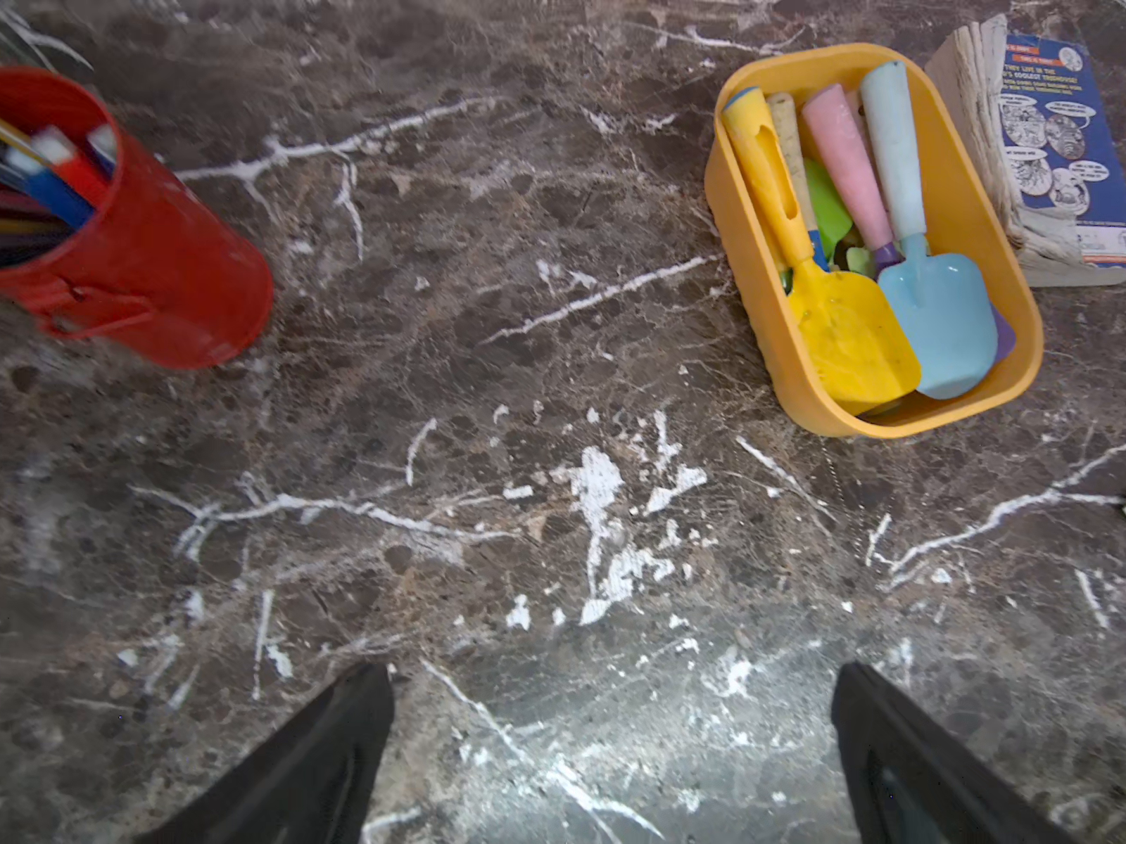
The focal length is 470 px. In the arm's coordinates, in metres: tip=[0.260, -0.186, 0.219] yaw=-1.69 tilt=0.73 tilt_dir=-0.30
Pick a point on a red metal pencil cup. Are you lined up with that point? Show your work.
Red metal pencil cup: pixel (154, 279)
Going straight down, the gripper lands at: (556, 591)
Gap right in the image ≈ -0.204 m
Gap up in the image ≈ 0.146 m
Image right, in the arm's axes = (cos(yaw), sin(yaw)) = (cos(-1.69), sin(-1.69)) = (-0.119, -0.993)
Image up, in the arm's axes = (-sin(yaw), cos(yaw)) = (0.993, -0.119)
Move = gap right * image right + gap up * image up = -0.204 * (-0.119, -0.993) + 0.146 * (0.993, -0.119) = (0.169, 0.185) m
New position = tip + move = (0.260, -0.186) + (0.169, 0.185) = (0.429, -0.001) m
Distance to move = sqrt(0.169^2 + 0.185^2) = 0.251 m
Lined up (within 0.02 m)? 0.251 >= 0.02, so no
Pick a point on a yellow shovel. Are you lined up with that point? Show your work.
Yellow shovel: pixel (858, 344)
Going straight down, the gripper lands at: (556, 591)
Gap right in the image ≈ 0.190 m
Gap up in the image ≈ 0.145 m
Image right, in the arm's axes = (cos(yaw), sin(yaw)) = (cos(-1.69), sin(-1.69)) = (-0.119, -0.993)
Image up, in the arm's axes = (-sin(yaw), cos(yaw)) = (0.993, -0.119)
Move = gap right * image right + gap up * image up = 0.190 * (-0.119, -0.993) + 0.145 * (0.993, -0.119) = (0.121, -0.206) m
New position = tip + move = (0.260, -0.186) + (0.121, -0.206) = (0.381, -0.392) m
Distance to move = sqrt(0.121^2 + (-0.206)^2) = 0.239 m
Lined up (within 0.02 m)? 0.239 >= 0.02, so no
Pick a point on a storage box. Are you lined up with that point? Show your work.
Storage box: pixel (960, 218)
Going straight down, the gripper lands at: (556, 591)
Gap right in the image ≈ 0.269 m
Gap up in the image ≈ 0.230 m
Image right, in the arm's axes = (cos(yaw), sin(yaw)) = (cos(-1.69), sin(-1.69)) = (-0.119, -0.993)
Image up, in the arm's axes = (-sin(yaw), cos(yaw)) = (0.993, -0.119)
Move = gap right * image right + gap up * image up = 0.269 * (-0.119, -0.993) + 0.230 * (0.993, -0.119) = (0.196, -0.294) m
New position = tip + move = (0.260, -0.186) + (0.196, -0.294) = (0.456, -0.480) m
Distance to move = sqrt(0.196^2 + (-0.294)^2) = 0.353 m
Lined up (within 0.02 m)? 0.353 >= 0.02, so no
